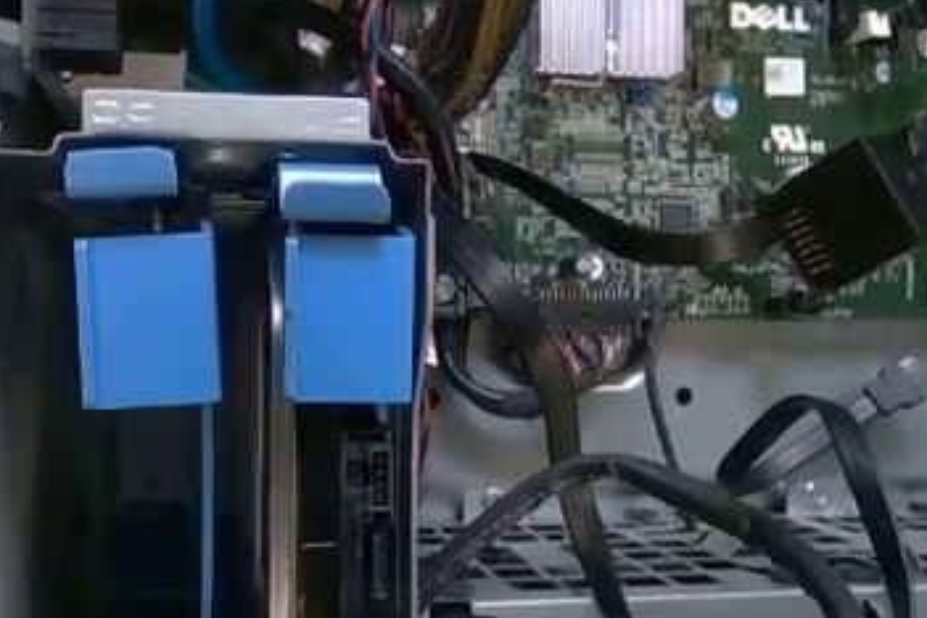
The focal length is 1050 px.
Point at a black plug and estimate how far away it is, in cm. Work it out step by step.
Location: (851, 212)
Opposite edges: (869, 139), (926, 237)
Span in pixels = √((926 - 869)² + (237 - 139)²) = 113 px
True span ≈ 3.0 cm
Distance from the camera = focal length × true span / span in pixels = 1050 × 3.0 / 113 = 27.9 cm
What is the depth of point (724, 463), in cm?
30.0
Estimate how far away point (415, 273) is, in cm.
16.7
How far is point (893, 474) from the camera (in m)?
0.34
